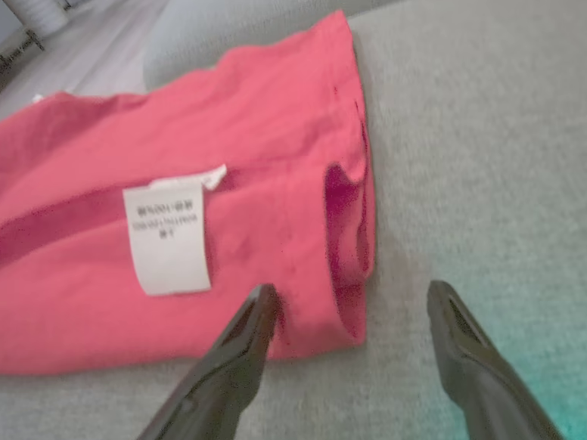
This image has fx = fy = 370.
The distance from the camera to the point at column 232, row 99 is 9.0 inches.
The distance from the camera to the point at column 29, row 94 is 84.1 inches.
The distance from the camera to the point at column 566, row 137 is 4.7 inches.
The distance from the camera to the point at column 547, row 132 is 4.9 inches.
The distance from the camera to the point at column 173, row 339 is 4.7 inches.
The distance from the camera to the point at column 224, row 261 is 4.7 inches.
